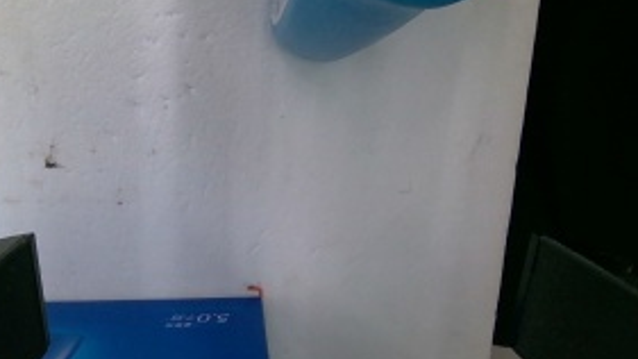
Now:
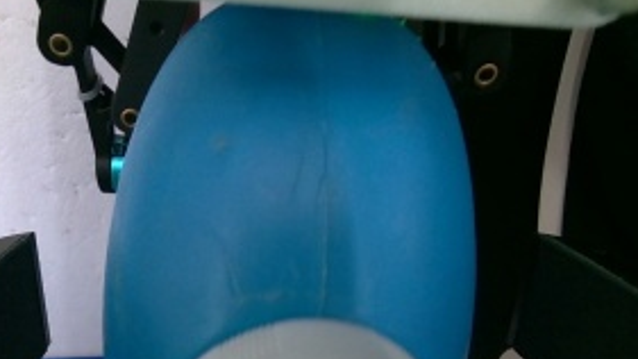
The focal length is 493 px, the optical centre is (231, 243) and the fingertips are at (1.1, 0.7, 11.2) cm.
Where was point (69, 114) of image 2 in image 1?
[162, 16]
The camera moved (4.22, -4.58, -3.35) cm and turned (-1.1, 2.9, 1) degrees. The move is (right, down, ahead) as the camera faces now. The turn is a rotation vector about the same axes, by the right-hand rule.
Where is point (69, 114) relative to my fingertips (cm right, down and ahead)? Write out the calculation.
Same point in image 1: (162, 16)
Lens distortion: small
With the camera's turn undone = (162, 16) rotated by (1.1, -2.9, -1) degrees = (131, 4)
Shift in y = 4 - 114 = -110 px
Pixels from centre = 4 - 243 = -239 px
Depth = (focal length × move down - pixels from centre × move ahead) / shift = (493 × (-4.58) - (-239) × (-3.35)) / (-110) = (-2257.94 - 800.65) / (-110) = -3058.59 / (-110) = 27.8 cm
Right of the camera = (x - centre x) × depth / focal length = (69 - 231) × 27.8 / 493 = -9.1 cm
Down from the camera = (y - centre y) × depth / focal length = (114 - 243) × 27.8 / 493 = -7.3 cm
From the fingertips = (right, down, depth) - fingertips = (-9.1, -7.3, 27.8) - (1.1, 0.7, 11.2) = (-10.2, -8.0, 16.6) cm
Between the fingers? no
